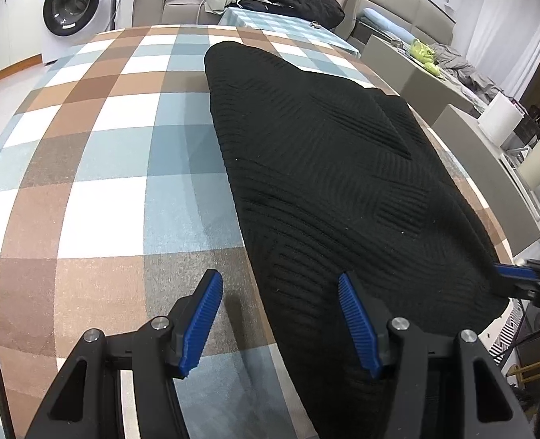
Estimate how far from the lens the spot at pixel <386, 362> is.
6.2 cm
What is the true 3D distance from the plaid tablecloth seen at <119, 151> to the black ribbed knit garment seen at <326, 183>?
18.3 cm
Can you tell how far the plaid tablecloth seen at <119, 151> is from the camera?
19.0 cm
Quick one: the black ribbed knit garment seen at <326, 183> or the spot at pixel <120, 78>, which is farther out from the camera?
The spot at pixel <120, 78>
